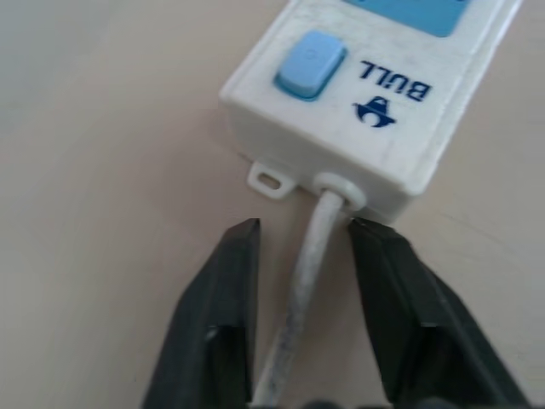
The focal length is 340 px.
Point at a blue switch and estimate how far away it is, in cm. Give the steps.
Pixel: (311, 63)
Opposite edges: (288, 49), (330, 77)
Span in the image = √((330 - 288)² + (77 - 49)²) = 50 px
Actual span ≈ 1.5 cm
Depth = focal length × actual span / span in the image = 340 × 1.5 / 50 = 10.2 cm
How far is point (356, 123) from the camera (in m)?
0.09
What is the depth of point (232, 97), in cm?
9.7
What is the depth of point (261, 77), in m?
0.10
